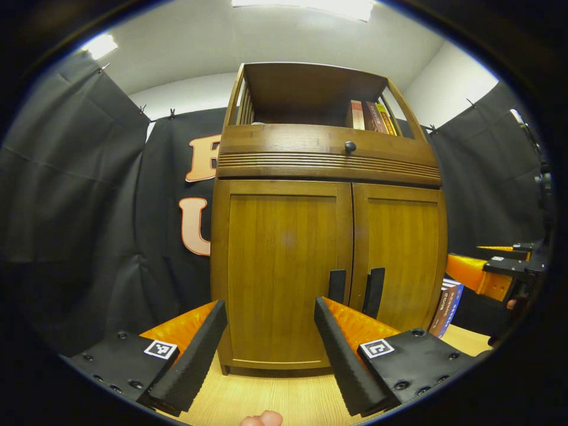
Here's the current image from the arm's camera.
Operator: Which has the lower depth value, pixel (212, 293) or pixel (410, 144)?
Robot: Pixel (212, 293)
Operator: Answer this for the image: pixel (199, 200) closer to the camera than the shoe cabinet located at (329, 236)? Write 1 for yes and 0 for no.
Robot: 0
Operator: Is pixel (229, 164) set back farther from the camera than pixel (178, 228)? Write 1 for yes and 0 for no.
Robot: 0
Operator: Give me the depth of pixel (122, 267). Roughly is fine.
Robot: 61 centimetres
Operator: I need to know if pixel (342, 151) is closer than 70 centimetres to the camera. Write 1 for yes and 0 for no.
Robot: 1
